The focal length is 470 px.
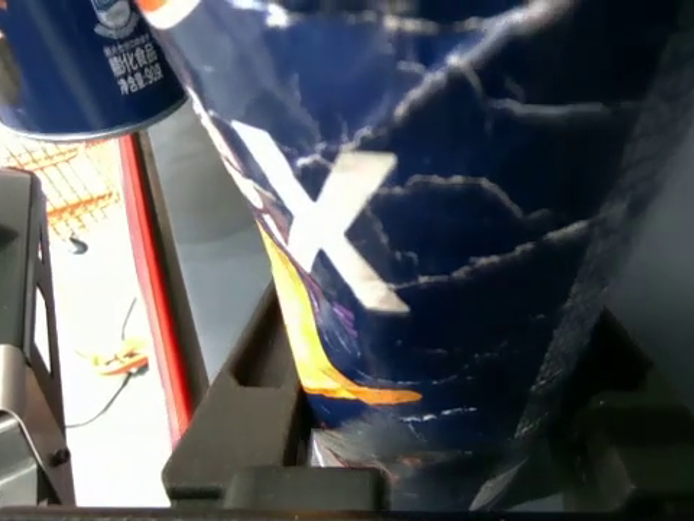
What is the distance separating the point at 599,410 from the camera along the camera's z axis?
2.92 inches

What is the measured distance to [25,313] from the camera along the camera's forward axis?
0.394 meters

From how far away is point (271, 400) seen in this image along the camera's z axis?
0.083 meters

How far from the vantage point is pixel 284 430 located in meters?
0.078

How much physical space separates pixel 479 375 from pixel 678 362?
0.151m

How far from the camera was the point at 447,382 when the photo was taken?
66mm

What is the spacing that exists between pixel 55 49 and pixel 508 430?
18.1cm

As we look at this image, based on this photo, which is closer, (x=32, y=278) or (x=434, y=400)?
(x=434, y=400)

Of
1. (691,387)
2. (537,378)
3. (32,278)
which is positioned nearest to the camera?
(537,378)

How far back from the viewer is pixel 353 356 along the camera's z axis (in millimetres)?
66

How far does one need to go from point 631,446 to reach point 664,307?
5.60 inches

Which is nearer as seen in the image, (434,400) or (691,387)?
(434,400)

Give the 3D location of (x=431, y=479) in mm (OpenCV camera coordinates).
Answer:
(16, 42, 89)

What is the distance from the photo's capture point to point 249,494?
0.068 meters

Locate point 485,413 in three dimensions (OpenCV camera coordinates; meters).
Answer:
(0.022, 0.024, 0.072)

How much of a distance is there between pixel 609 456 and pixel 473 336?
1.35 inches

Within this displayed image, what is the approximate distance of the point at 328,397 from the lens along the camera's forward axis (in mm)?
78

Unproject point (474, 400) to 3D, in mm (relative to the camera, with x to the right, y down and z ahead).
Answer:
(19, 21, 69)

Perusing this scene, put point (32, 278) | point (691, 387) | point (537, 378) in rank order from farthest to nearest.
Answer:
1. point (32, 278)
2. point (691, 387)
3. point (537, 378)

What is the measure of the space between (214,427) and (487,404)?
0.044m

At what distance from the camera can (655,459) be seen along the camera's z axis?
0.066m

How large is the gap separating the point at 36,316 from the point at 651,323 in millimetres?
440

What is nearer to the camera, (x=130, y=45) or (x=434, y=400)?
(x=434, y=400)
